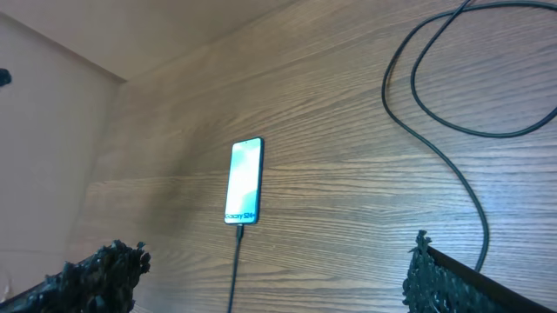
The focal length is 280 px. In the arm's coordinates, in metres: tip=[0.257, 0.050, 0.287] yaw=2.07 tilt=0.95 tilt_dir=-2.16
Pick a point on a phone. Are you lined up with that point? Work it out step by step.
Phone: pixel (246, 160)
Where the gripper would land if it went straight down: (417, 265)
Error right in the image ≈ -0.264 m
Error up in the image ≈ 0.185 m
Image right, in the arm's axes = (cos(yaw), sin(yaw)) = (cos(2.07), sin(2.07)) = (-0.479, 0.878)
Image up, in the arm's axes = (-sin(yaw), cos(yaw)) = (-0.878, -0.479)
Move = error right × image right + error up × image up = -0.264 × (-0.479, 0.878) + 0.185 × (-0.878, -0.479) = (-0.036, -0.320) m
Target = tip + move = (0.257, 0.050) + (-0.036, -0.320) = (0.221, -0.270) m
Distance to move = √((-0.036)² + (-0.320)²) = 0.322 m
Lined up (within 0.02 m)? 0.322 ≥ 0.02, so no
